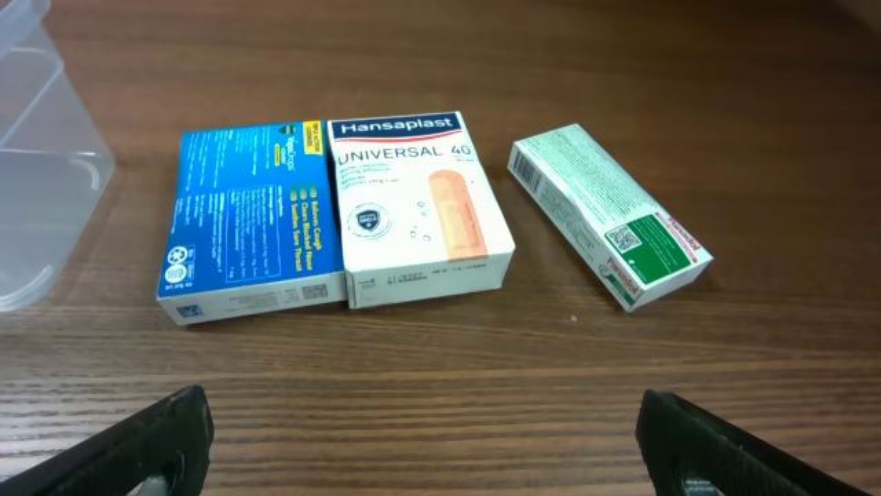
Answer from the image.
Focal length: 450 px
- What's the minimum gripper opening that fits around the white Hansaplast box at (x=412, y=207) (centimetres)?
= 7.7
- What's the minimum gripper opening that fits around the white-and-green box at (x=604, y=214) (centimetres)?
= 5.3
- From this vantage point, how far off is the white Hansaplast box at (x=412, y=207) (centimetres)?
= 21.8
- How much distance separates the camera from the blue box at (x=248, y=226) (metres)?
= 0.214
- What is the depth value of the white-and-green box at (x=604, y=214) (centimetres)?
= 24.3
